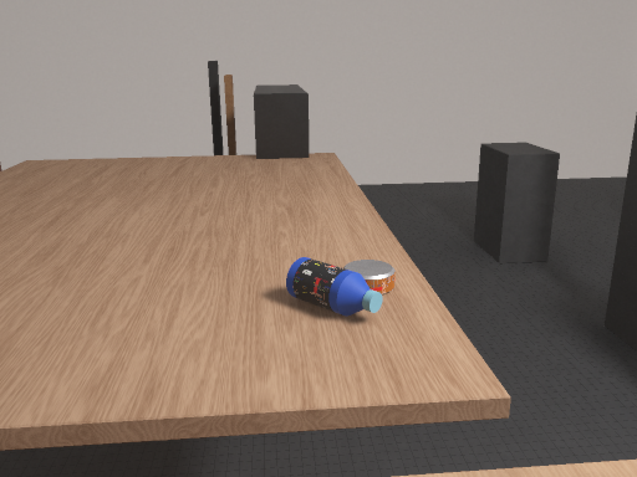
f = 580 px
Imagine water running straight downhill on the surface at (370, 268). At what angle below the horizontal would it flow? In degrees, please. 0
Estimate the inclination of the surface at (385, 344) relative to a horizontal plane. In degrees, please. 0
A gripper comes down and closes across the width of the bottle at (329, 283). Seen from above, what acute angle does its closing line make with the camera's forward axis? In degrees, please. 43
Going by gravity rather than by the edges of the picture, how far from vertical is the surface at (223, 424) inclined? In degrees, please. 0
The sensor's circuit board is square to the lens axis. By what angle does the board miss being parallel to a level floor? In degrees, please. 72
